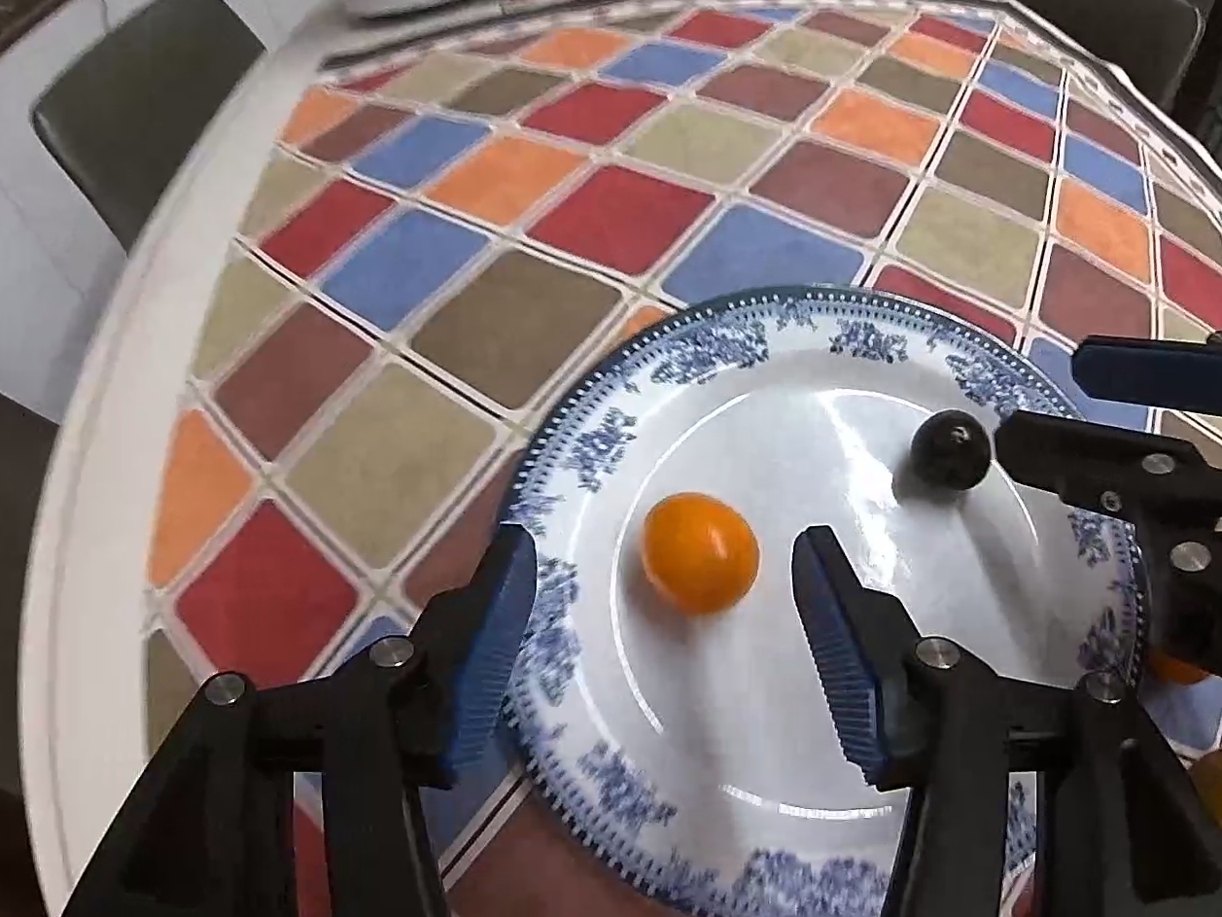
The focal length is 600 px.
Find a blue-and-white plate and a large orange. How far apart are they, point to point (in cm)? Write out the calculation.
Blue-and-white plate: at (683, 742), depth ≈ 14.5 cm
Large orange: at (700, 549), depth ≈ 15.4 cm
Difference in the image plane ≈ 5.6 cm
Depth difference = 15.4 - 14.5 = 0.9 cm
Total distance = sqrt(difference in the image plane^2 + depth difference^2) = sqrt(5.6^2 + 0.9^2) = 5.7 cm
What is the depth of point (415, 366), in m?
0.23
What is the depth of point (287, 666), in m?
0.16
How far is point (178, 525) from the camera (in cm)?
18.6
